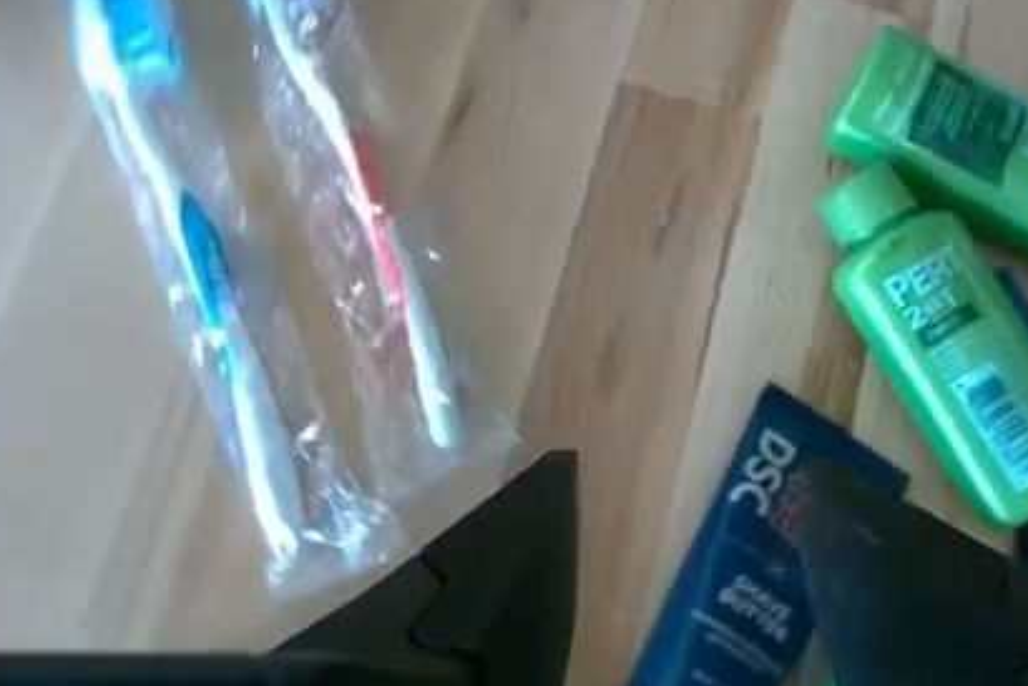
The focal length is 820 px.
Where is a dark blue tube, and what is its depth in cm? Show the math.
Position in the image: (730, 634)
Opposite edges: (680, 570), (805, 646)
Size in the image = sqrt((805 - 680)^2 + (646 - 570)^2) = 146 px
True size ≈ 3.4 cm
Depth = focal length * true size / size in the image = 820 * 3.4 / 146 = 19.1 cm
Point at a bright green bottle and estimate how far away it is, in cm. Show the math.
Position in the image: (1009, 433)
Opposite edges: (893, 382), (1014, 305)
Size in the image = sqrt((1014 - 893)^2 + (382 - 305)^2) = 143 px
True size ≈ 3.7 cm
Depth = focal length * true size / size in the image = 820 * 3.7 / 143 = 21.2 cm
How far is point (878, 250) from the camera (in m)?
0.208
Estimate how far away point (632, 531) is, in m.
0.210
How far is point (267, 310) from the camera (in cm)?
20.6
